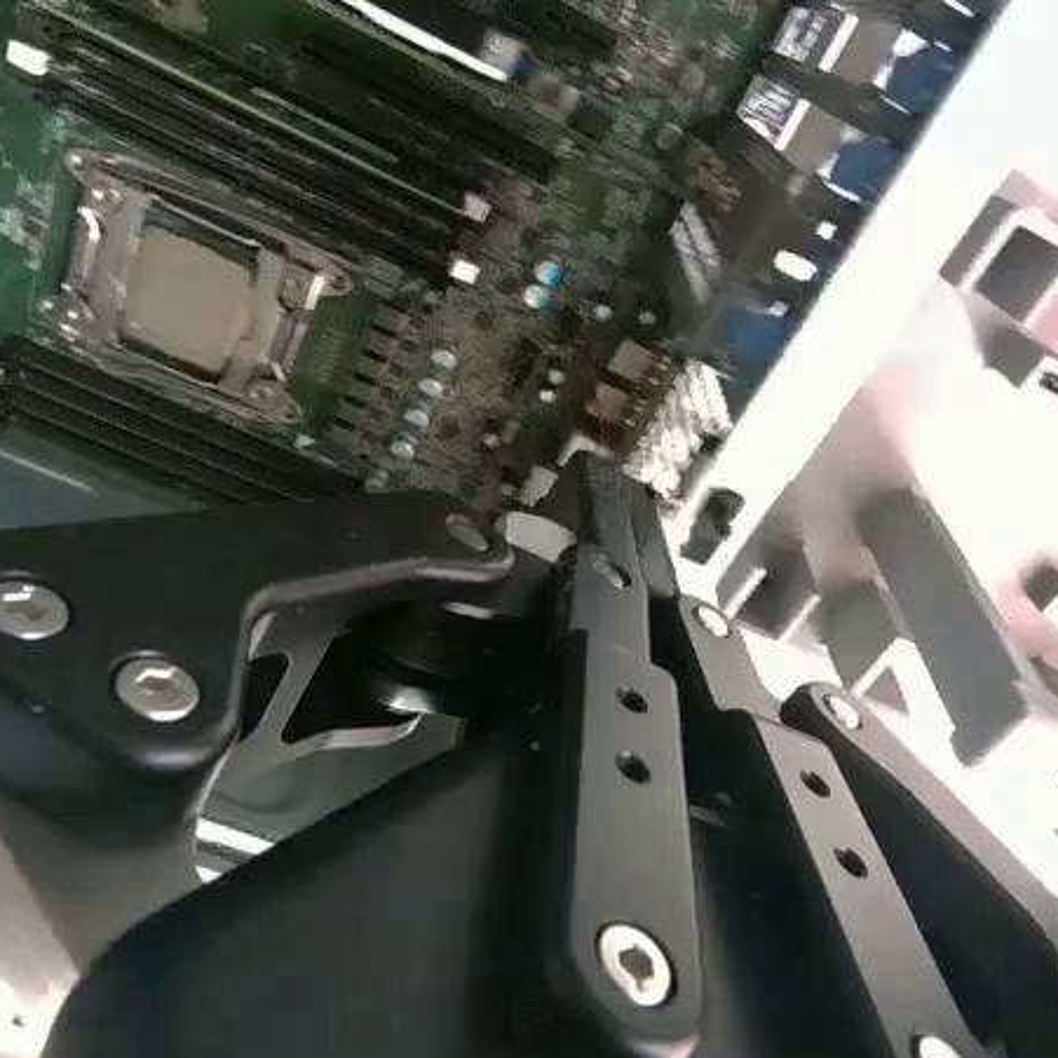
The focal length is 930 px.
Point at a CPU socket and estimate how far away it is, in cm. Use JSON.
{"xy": [193, 294], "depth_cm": 33.1}
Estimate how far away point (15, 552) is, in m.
0.08
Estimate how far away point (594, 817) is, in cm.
7.7
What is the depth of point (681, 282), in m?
0.28
